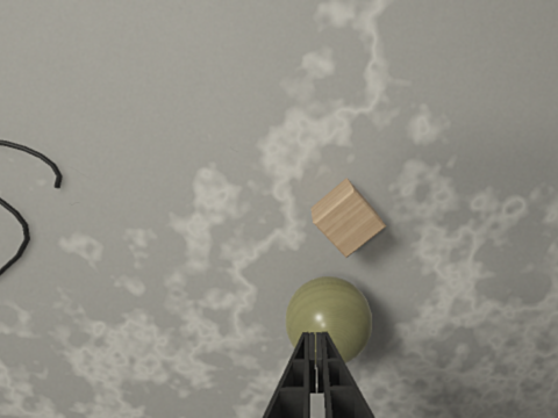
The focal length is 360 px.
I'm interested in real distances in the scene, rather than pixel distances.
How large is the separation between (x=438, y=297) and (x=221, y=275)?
5.88 inches

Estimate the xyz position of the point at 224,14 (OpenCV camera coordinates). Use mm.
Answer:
(-28, -104, 195)

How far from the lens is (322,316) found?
0.196 meters

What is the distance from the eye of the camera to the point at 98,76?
208 mm

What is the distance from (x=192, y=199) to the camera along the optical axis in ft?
0.748

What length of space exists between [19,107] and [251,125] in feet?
0.430

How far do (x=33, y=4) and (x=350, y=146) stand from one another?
0.608 ft

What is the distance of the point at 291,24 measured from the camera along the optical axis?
0.639 feet

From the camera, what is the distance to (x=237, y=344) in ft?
0.853

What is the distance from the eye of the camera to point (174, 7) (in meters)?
0.195

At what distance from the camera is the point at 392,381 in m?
0.265

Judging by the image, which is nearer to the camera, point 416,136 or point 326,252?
point 416,136

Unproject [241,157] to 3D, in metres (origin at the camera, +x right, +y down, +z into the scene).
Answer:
(-0.022, -0.031, 0.218)

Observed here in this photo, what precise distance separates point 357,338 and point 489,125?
146mm

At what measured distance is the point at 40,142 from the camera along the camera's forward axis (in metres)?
0.221

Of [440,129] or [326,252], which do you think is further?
[326,252]
